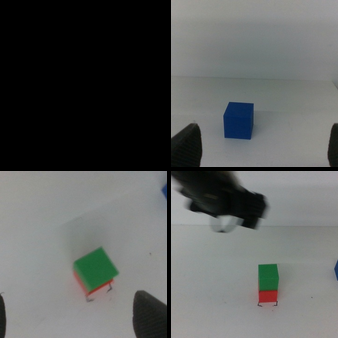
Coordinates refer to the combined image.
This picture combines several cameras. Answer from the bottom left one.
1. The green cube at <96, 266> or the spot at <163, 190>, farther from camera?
The spot at <163, 190> is the more distant one.
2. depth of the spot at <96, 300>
Estimated at 40.1 centimetres.
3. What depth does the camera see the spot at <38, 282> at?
Close to 40.4 centimetres.
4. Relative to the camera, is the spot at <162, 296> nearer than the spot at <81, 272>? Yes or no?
No
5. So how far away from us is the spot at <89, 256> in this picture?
About 31.2 centimetres.
